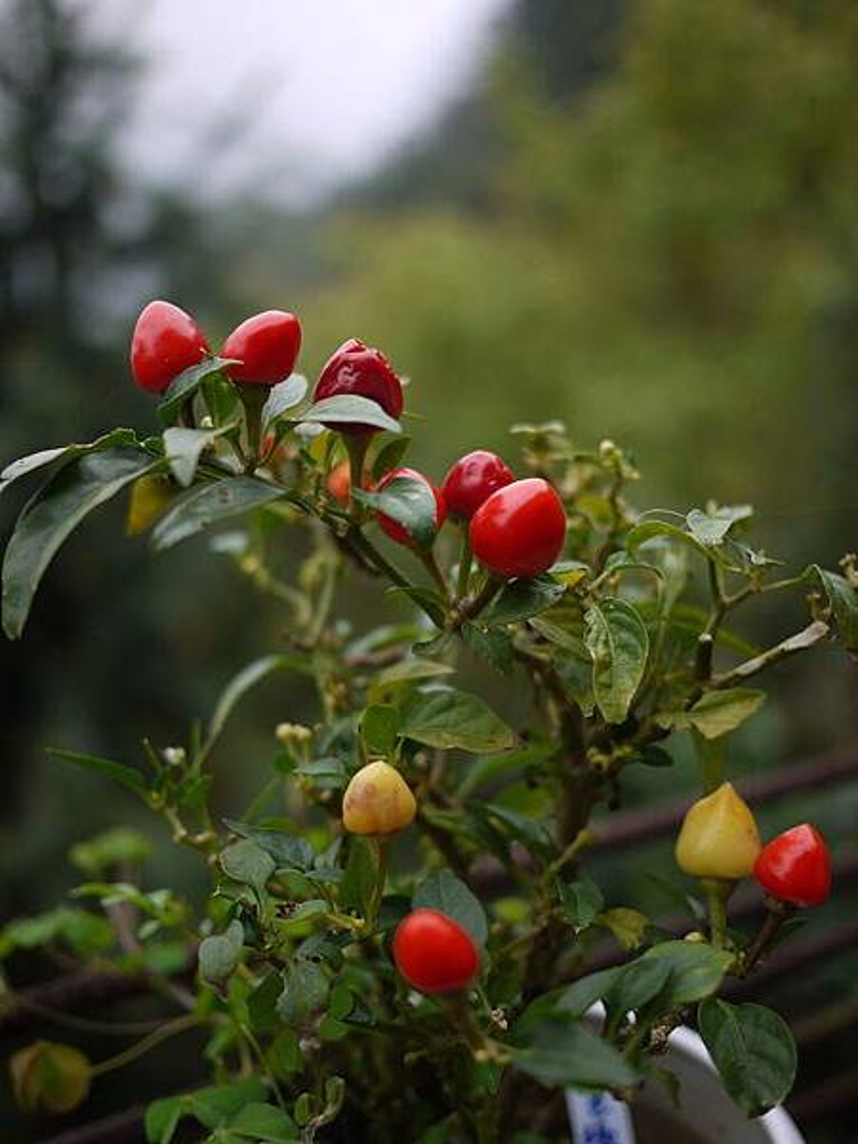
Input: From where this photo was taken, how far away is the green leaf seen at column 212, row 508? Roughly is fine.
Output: 31 cm.
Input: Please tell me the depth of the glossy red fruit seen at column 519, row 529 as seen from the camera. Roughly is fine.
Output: Maybe 33 cm.
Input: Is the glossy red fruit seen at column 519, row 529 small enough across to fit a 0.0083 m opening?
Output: No
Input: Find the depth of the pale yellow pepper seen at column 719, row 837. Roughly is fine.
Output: The pale yellow pepper seen at column 719, row 837 sits about 35 cm away.
